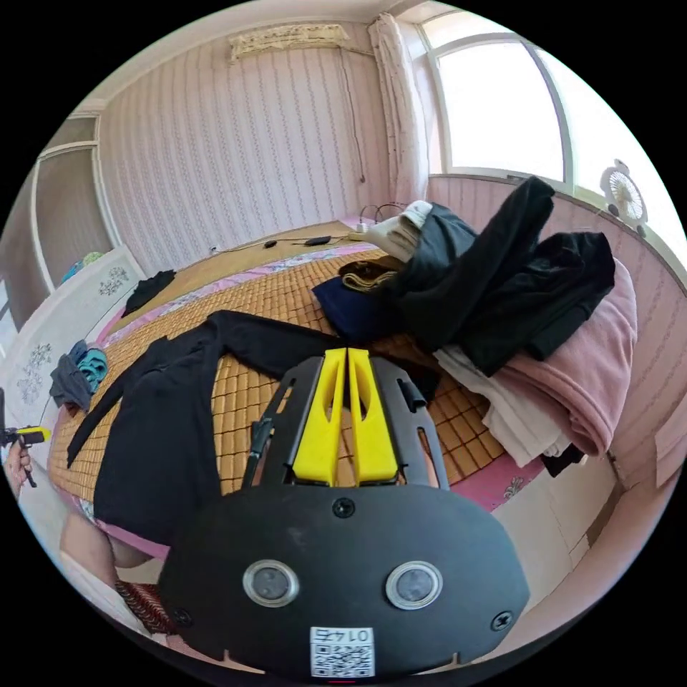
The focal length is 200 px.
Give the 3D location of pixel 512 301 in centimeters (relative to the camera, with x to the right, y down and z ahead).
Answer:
(19.4, -5.7, 18.0)

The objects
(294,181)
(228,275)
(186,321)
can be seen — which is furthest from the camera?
(294,181)

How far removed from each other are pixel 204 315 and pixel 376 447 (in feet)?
2.465

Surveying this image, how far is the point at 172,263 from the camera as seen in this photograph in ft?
4.478

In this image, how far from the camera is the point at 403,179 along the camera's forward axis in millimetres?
1222

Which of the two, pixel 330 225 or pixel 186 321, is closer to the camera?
pixel 186 321

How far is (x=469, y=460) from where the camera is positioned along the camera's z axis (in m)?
0.205

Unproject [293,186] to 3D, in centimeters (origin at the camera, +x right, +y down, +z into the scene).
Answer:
(-42.9, -136.3, 130.9)

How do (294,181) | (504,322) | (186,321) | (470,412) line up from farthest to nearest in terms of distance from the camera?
(294,181)
(186,321)
(470,412)
(504,322)

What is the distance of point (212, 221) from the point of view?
1.295 meters

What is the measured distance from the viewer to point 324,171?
4.191ft

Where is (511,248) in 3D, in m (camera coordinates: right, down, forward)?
(0.196, -0.120, 0.169)

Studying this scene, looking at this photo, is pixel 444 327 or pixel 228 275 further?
pixel 228 275

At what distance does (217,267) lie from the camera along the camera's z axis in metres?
1.055

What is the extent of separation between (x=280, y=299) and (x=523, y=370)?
593 mm

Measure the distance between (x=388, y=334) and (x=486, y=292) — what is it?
0.201 m

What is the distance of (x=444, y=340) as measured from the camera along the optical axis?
217 mm

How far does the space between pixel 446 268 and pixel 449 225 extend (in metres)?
0.142

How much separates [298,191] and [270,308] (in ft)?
4.794

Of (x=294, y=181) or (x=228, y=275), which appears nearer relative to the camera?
(x=228, y=275)

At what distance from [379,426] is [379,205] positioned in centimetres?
204.5

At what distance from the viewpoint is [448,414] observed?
25.7 centimetres

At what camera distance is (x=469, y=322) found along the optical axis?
21.4 centimetres
